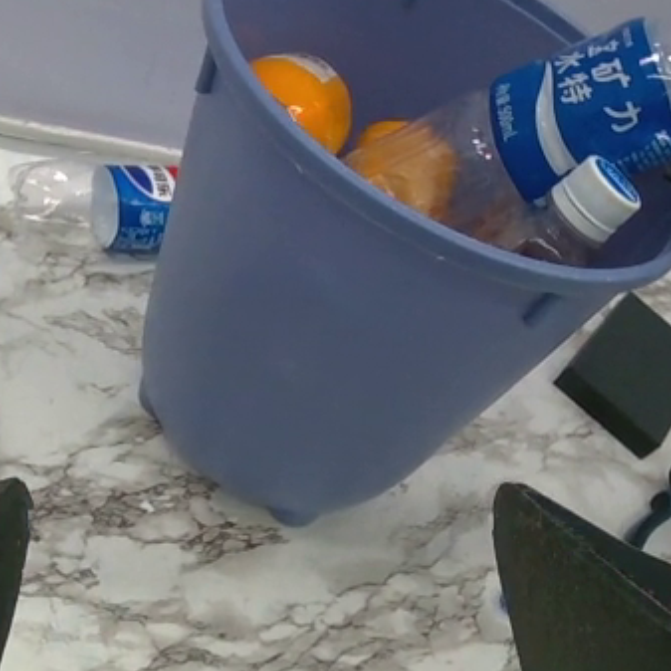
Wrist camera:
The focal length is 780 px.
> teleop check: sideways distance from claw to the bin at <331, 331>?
Right 2.2 cm
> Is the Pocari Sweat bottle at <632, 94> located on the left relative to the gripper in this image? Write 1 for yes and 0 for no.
0
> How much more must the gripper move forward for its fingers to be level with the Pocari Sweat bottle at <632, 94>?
21.4 cm
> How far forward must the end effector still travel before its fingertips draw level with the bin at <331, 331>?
15.5 cm
